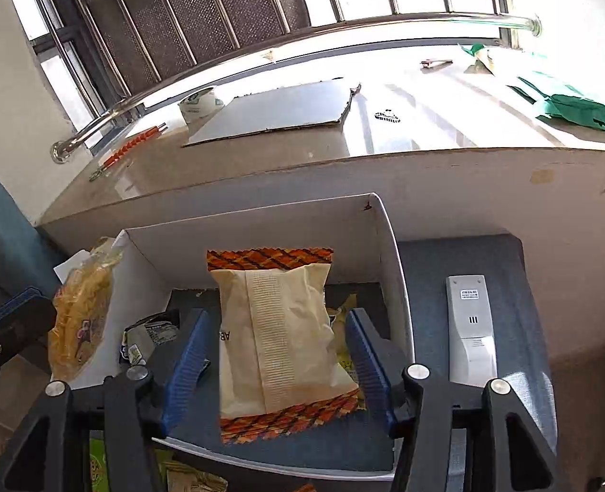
In this picture, how far from the camera is the spot at (295, 374)? A rough figure will do. Tell me briefly.
I'd say 5in.
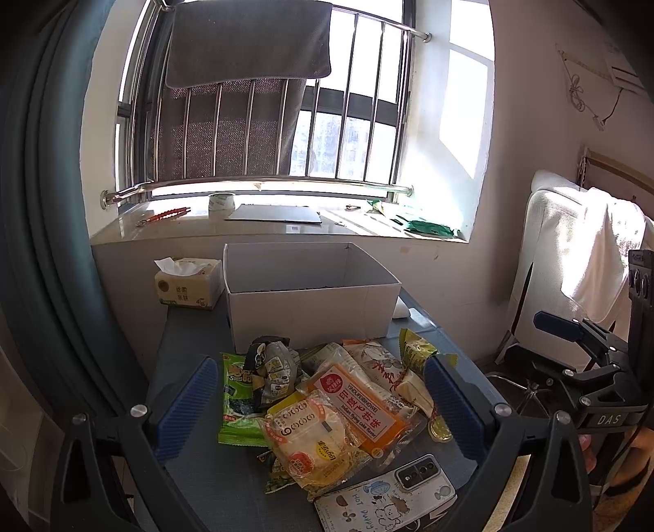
In this picture, how far from the camera is the spot at (273, 399)? A rough figure will do. Tell me briefly.
I'd say 11in.
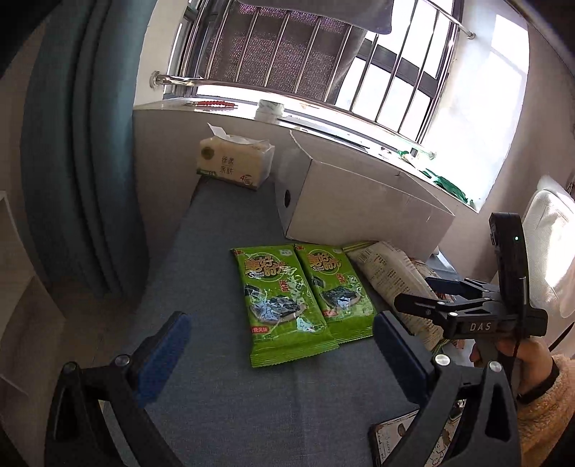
In this picture, how far from the camera is the spot at (156, 161)? A rough figure will do. Tell me briefly.
I'd say 19in.
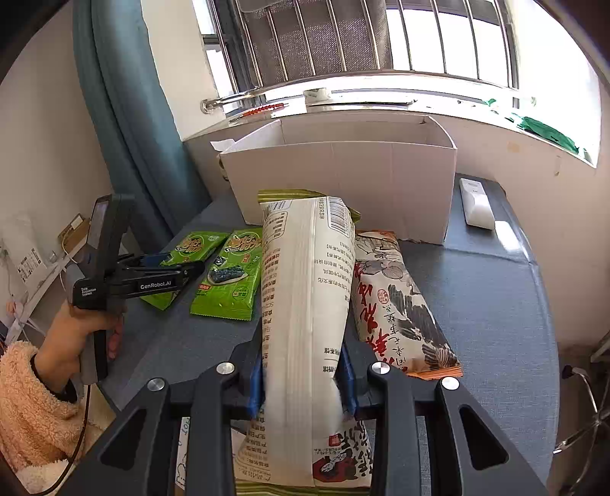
In this picture, how far from the camera is the spot at (336, 72)? A rough figure will do. Tell me briefly.
I'd say 26in.
